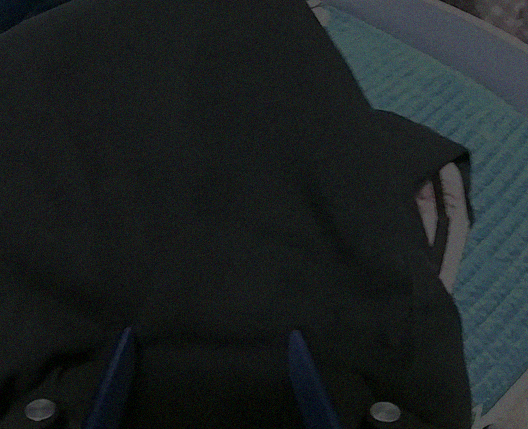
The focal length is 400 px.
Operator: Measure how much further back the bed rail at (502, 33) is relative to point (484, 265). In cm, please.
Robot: The bed rail at (502, 33) is farther by 9.0 centimeters.
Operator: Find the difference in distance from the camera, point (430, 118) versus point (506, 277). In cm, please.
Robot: I'd say 12.9 centimeters.
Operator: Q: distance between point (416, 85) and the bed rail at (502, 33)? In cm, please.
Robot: Straight line: 13.9 centimeters.
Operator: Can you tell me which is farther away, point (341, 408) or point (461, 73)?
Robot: Point (461, 73) lies farther out.
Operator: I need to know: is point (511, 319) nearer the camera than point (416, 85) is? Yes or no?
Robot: yes
